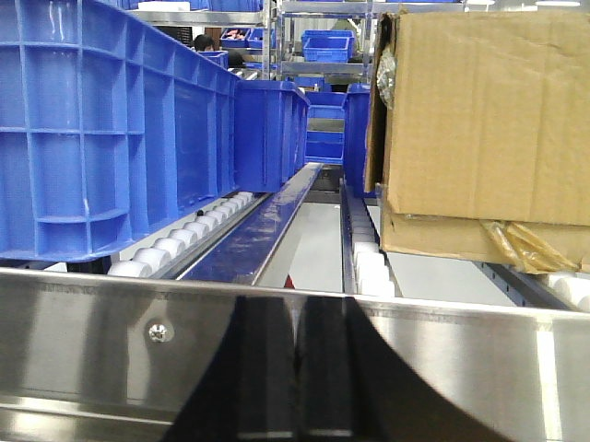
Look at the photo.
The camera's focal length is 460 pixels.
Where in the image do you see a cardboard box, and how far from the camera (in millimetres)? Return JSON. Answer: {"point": [479, 121], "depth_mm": 343}
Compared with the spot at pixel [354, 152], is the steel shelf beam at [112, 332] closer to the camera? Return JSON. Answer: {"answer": true}
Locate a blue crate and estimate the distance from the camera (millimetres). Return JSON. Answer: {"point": [93, 121], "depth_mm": 290}
